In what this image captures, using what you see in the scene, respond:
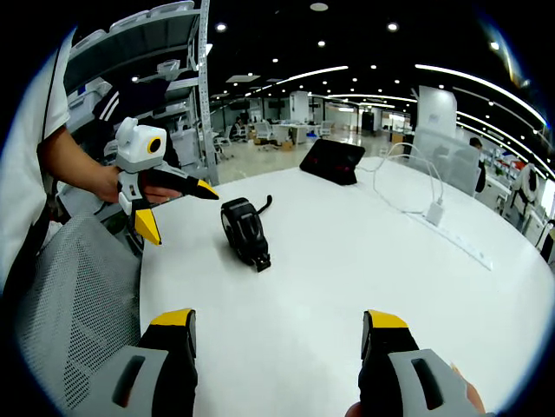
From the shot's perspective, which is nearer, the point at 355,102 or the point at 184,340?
the point at 184,340

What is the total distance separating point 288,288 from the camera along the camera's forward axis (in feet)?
0.759

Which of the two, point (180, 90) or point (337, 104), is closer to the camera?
point (180, 90)

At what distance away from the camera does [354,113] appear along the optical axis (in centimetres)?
469.7

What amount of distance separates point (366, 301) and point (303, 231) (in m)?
0.174

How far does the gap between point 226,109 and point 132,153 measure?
5.997 meters

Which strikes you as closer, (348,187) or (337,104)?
(348,187)

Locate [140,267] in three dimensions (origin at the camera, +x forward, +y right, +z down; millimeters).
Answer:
(275, -272, 89)

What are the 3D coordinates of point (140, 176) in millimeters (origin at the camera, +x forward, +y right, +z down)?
(217, -216, -69)

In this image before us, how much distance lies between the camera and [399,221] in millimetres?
354

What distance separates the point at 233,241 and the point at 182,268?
10.0 centimetres

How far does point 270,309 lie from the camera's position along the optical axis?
20.5 centimetres

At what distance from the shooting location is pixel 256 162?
3.440 metres

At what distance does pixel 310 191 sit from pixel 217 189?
0.284 meters

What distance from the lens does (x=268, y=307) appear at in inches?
8.19

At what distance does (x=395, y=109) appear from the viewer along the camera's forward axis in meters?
4.203

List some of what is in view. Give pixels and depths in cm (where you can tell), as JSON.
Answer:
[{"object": "mesh chair", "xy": [65, 296]}, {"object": "small black case", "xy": [244, 229], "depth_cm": 25.0}]

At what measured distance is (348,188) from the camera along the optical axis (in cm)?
51.0
